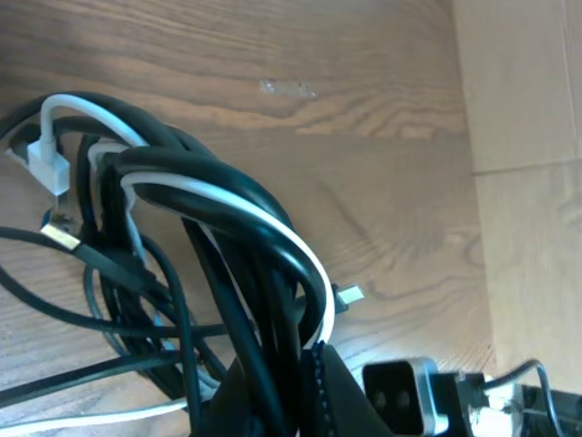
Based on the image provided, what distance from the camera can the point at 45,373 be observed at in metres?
0.241

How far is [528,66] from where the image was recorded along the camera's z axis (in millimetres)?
680

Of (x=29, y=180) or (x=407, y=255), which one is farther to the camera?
(x=407, y=255)

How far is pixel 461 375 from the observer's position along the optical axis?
231 mm

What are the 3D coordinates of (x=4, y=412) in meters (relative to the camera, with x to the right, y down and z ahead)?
(-0.165, 0.112, 0.225)

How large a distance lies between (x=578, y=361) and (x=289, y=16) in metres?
0.725

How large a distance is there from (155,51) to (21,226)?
162mm

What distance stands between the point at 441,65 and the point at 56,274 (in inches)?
26.51

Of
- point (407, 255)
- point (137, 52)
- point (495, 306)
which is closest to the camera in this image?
point (137, 52)

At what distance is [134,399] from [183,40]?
10.95 inches

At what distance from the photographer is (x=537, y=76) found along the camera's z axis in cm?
67.3

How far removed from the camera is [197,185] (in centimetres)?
8.1

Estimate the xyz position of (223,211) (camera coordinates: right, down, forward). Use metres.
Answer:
(-0.014, -0.001, 0.082)

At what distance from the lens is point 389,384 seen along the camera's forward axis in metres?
0.237

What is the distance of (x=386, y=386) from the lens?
23.7 centimetres

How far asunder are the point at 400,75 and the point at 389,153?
0.420ft

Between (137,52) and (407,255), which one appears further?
(407,255)

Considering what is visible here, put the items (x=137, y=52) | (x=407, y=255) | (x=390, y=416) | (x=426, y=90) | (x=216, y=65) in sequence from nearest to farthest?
(x=390, y=416) < (x=137, y=52) < (x=216, y=65) < (x=407, y=255) < (x=426, y=90)

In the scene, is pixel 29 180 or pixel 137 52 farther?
pixel 137 52

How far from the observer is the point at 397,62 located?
58.6 cm

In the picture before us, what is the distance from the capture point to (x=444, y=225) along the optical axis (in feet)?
2.173

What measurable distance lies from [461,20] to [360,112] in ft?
1.321

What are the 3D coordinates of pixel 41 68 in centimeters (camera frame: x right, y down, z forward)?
(-15.8, -9.5, 25.0)
